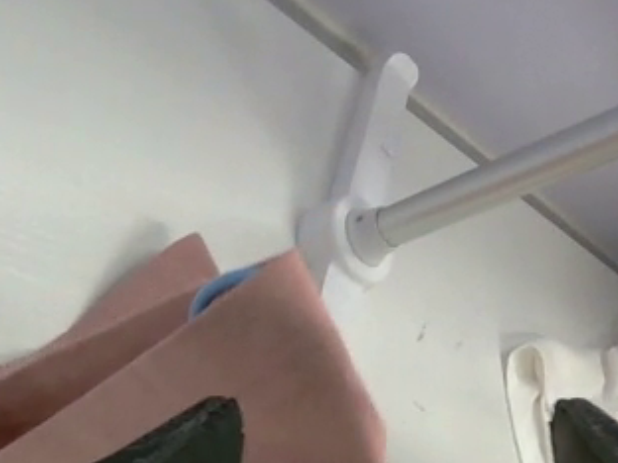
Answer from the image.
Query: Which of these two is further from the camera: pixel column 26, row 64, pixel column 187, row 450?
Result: I'd go with pixel column 26, row 64.
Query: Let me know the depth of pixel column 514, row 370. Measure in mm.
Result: About 576 mm.
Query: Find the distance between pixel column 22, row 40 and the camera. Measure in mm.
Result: It's about 381 mm away.
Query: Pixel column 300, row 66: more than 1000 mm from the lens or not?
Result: Nope.
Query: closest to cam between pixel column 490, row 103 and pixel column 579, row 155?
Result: That's pixel column 579, row 155.
